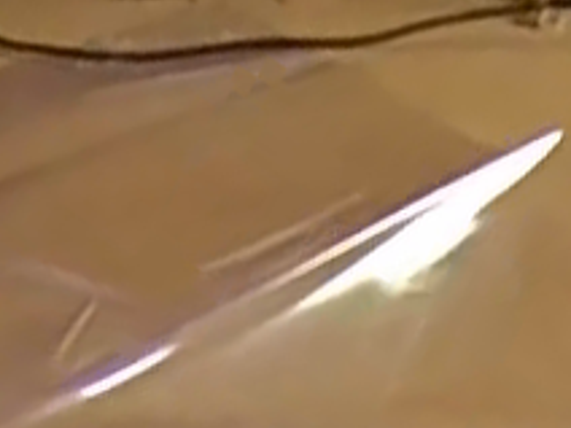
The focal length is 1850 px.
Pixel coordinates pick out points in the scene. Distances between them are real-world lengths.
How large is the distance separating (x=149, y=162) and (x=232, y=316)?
0.417 ft

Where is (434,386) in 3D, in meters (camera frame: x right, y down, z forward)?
(0.042, 0.048, 0.513)

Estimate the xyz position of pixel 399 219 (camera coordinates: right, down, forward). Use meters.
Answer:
(0.035, 0.002, 0.564)

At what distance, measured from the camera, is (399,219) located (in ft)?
1.849

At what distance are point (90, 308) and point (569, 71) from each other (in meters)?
0.205

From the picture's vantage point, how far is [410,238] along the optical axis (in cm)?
55.6

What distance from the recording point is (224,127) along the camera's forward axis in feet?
2.170

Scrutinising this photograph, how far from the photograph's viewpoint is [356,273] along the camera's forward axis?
1.775ft

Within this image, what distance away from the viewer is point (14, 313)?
574 millimetres

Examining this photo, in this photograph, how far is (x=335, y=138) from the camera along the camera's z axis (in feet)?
2.125

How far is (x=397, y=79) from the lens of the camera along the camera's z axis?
679 millimetres

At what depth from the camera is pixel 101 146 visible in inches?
25.91

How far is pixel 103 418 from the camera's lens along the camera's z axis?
0.501m

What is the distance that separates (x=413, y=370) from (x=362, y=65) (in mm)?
202

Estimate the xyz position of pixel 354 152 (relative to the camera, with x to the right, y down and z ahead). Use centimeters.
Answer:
(2.4, -2.1, 63.8)
